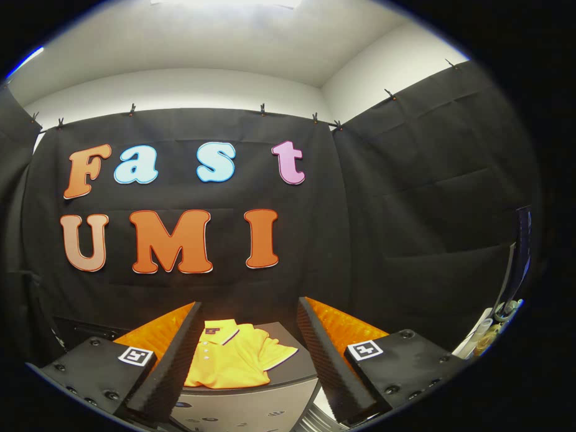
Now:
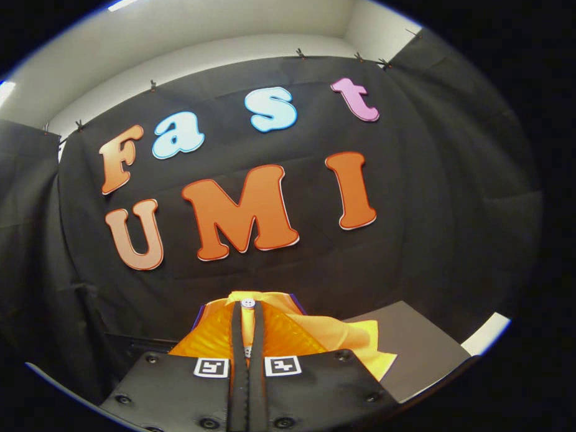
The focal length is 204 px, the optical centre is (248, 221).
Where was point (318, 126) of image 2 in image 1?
[247, 184]
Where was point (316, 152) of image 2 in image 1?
[239, 205]
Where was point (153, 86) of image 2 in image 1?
[132, 110]
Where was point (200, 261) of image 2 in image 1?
[133, 272]
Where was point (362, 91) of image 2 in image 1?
[299, 155]
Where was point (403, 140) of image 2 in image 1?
[320, 202]
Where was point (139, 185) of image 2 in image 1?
[96, 200]
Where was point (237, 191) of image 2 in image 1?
[172, 225]
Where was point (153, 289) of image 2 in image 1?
[90, 288]
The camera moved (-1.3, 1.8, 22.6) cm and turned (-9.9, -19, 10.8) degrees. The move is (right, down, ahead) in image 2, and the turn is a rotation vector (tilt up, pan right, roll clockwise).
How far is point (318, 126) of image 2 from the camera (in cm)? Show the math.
In image 1: (247, 184)
Lens distortion: too large to triangulate
Estimated depth ≈ 69.8 cm
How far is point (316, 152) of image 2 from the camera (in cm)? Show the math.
In image 1: (239, 205)
Lens distortion: too large to triangulate
Estimated depth ≈ 70.4 cm
